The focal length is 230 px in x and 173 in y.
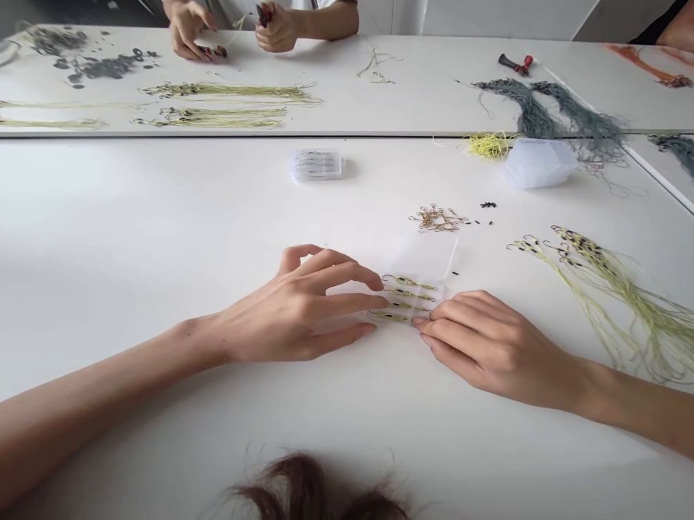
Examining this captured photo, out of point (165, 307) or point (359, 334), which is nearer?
point (359, 334)

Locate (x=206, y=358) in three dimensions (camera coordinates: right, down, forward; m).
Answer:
(-0.093, 0.089, 0.172)

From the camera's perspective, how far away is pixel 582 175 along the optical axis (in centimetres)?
30.1

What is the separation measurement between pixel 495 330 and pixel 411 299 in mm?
87

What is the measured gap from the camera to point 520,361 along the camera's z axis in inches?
5.12

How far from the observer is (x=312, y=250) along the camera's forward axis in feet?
0.69

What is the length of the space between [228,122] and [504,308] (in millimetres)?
502

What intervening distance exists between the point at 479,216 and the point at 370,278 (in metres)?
0.19

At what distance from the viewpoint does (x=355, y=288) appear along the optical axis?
0.718 ft

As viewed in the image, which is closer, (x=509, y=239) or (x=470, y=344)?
(x=470, y=344)

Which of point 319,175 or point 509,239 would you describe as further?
point 319,175

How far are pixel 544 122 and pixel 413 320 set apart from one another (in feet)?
1.60

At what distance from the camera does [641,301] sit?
0.662 feet

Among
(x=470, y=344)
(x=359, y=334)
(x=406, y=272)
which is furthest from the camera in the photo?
(x=406, y=272)

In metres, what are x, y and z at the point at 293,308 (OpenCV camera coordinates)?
(-0.034, 0.043, 0.158)

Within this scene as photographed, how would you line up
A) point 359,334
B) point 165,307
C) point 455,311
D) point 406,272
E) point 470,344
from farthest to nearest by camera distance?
point 165,307
point 406,272
point 359,334
point 455,311
point 470,344

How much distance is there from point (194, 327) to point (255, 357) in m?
0.05

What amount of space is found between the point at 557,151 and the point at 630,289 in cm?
23.8

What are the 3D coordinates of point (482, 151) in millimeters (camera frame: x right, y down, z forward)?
(212, -227, 329)

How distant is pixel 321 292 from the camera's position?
0.591 ft

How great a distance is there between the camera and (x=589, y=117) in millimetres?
341

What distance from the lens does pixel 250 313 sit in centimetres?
17.1

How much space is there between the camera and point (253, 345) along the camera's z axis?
16.7cm
